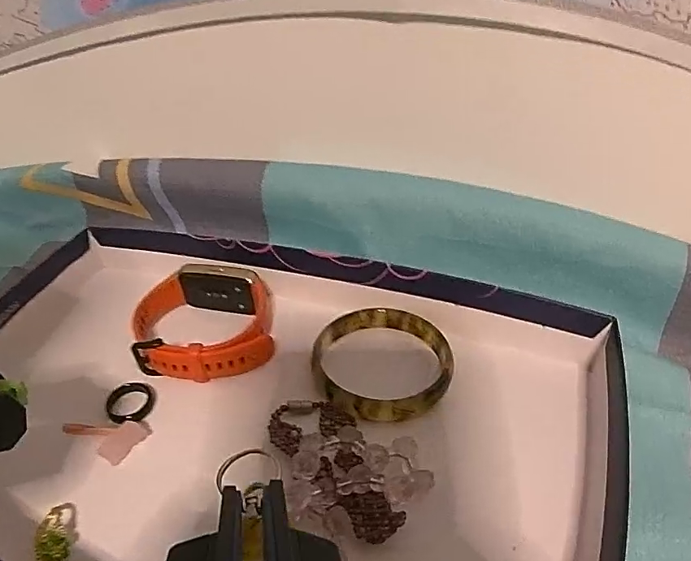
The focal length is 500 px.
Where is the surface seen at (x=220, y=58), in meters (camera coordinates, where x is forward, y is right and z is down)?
(0.286, -0.070, -0.142)

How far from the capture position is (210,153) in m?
0.33

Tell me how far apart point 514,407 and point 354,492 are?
82 mm

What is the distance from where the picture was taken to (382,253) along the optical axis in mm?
294

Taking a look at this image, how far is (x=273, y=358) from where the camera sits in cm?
22.1

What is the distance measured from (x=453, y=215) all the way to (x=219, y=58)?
0.17 meters

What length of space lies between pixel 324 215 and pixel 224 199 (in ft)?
0.22

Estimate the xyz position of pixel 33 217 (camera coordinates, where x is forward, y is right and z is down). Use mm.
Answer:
(382, -272, -68)

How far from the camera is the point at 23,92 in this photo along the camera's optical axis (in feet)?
1.12

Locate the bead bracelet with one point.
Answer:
(350,475)

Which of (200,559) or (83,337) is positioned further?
(83,337)

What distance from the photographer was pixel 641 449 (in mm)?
177

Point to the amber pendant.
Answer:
[253, 532]

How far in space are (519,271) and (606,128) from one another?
0.10 metres

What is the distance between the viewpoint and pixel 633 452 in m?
0.18

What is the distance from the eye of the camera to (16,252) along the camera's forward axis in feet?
1.09

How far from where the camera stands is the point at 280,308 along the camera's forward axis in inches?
9.64

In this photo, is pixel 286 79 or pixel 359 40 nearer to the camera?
pixel 359 40

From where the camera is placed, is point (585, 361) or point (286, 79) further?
point (286, 79)
